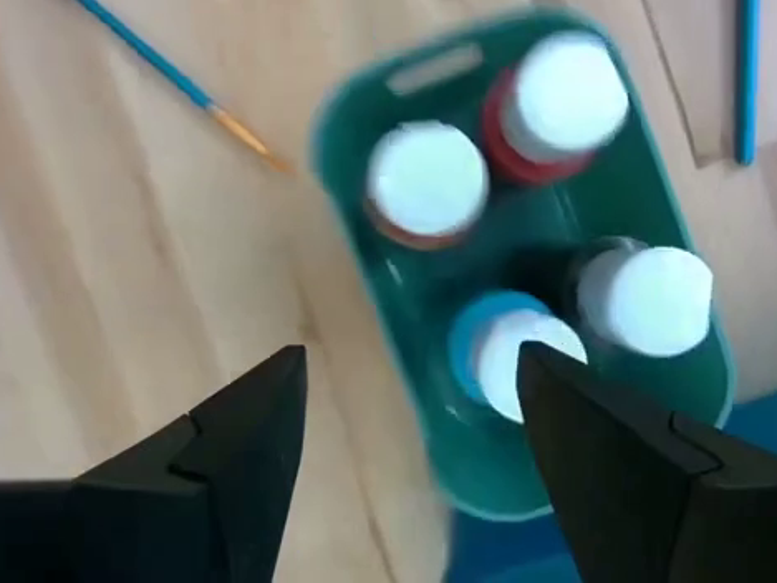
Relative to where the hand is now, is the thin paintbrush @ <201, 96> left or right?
Left.
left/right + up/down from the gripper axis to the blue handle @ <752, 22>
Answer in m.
Right by 0.147 metres; up by 0.078 metres.
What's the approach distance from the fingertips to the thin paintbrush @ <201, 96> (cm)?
Approx. 14.6 centimetres.
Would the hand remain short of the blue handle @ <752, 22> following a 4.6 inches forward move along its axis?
Yes.
